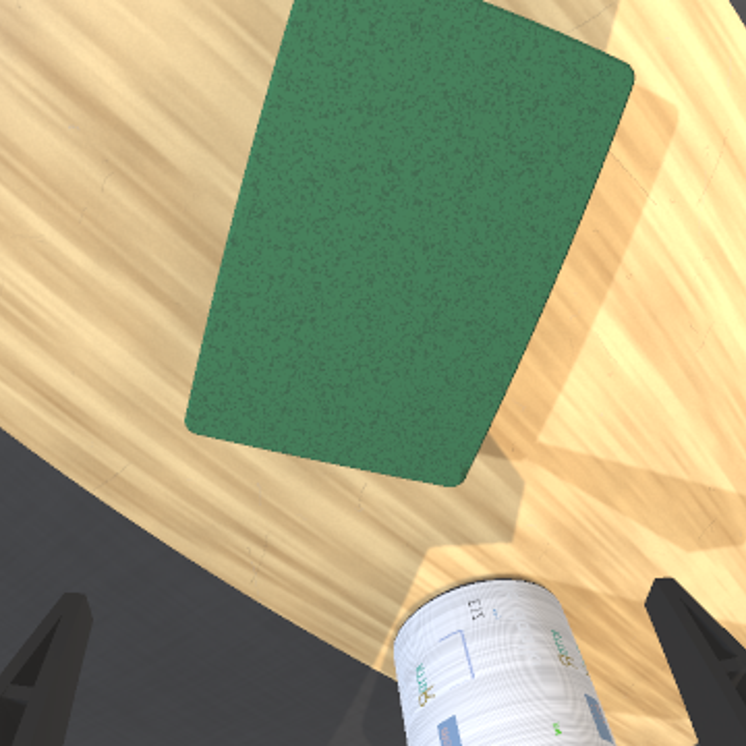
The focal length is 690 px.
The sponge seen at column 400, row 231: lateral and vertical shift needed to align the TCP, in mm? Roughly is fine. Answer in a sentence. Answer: Relative to where the gripper currently aims, the sponge seen at column 400, row 231 lies 10 millimeters to the right and 34 millimeters up.
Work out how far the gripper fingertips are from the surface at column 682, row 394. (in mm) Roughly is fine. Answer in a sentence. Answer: Measured at the fingertips, my distance to the surface at column 682, row 394 is 151 millimeters.
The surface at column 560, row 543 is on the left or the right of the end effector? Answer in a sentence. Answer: Relative to my fingers, the surface at column 560, row 543 is on my right.
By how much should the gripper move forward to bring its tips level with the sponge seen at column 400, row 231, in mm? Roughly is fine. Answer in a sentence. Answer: The gripper's remaining advance to be level with the sponge seen at column 400, row 231 is 72 millimeters.
